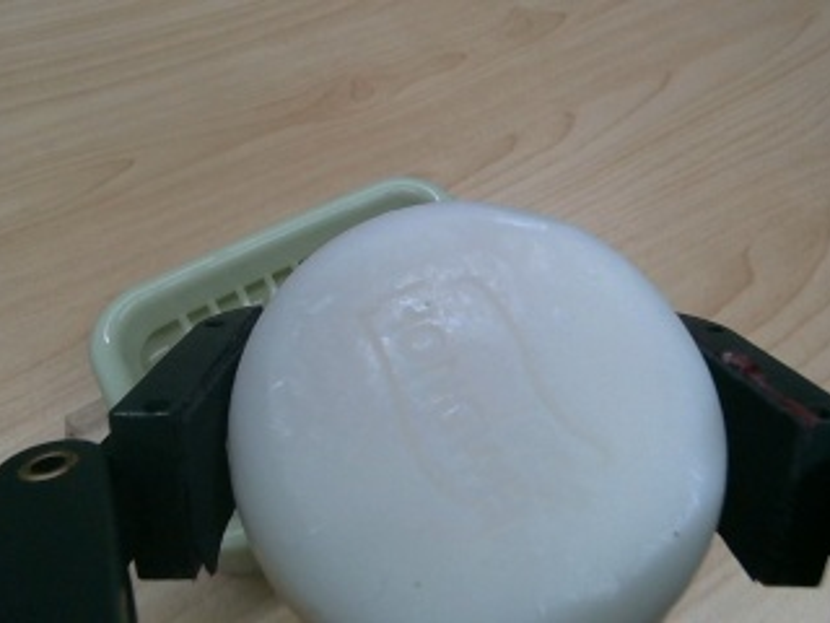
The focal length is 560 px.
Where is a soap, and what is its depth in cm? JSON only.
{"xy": [478, 416], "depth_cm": 6.7}
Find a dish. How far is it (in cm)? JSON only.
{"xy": [239, 279], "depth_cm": 17.8}
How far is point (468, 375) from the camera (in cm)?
6.9
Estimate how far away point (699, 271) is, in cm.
22.2
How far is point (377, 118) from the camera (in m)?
0.251
